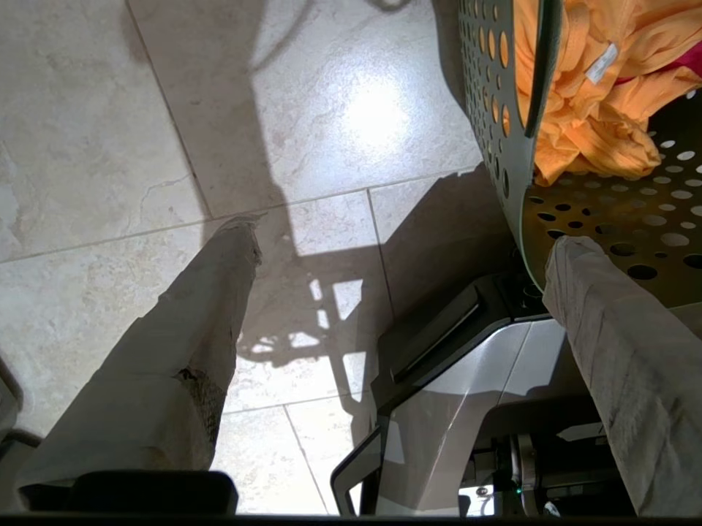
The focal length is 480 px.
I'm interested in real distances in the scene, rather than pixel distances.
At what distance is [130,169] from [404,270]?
376mm

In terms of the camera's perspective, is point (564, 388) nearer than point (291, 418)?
Yes

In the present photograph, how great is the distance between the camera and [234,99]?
553 millimetres

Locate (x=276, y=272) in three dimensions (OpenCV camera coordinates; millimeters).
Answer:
(-105, 14, 672)

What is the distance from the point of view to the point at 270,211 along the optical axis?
62.4cm

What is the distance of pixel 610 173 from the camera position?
1.470 ft

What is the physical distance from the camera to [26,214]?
597 mm

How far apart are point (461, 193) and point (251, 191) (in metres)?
0.271

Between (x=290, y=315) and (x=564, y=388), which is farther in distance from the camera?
(x=290, y=315)

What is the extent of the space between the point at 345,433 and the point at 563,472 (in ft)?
1.301

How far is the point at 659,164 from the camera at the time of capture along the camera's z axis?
1.406ft

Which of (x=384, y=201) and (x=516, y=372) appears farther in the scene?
(x=384, y=201)

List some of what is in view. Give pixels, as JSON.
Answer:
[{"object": "basket wall", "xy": [697, 220]}]

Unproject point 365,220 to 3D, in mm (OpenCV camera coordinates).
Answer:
(20, -57, 634)

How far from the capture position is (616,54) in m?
0.357

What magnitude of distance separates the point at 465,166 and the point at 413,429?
32.8cm

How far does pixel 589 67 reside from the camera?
1.209 feet

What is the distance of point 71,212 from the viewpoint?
1.963 feet
